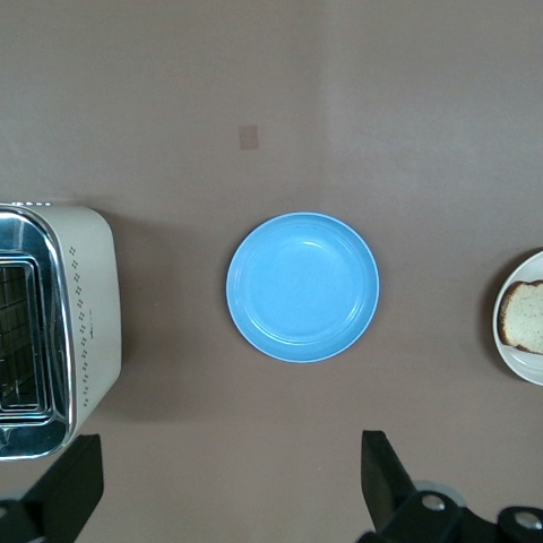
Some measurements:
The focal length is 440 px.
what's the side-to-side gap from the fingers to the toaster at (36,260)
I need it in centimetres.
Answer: 19.4 centimetres to the left.
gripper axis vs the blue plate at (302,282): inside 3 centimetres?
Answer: No.
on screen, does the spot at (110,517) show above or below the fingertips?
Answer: Below.
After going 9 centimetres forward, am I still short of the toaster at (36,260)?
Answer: Yes.
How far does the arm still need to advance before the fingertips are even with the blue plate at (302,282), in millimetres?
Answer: 423 millimetres.
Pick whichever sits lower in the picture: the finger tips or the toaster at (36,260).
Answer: The finger tips.
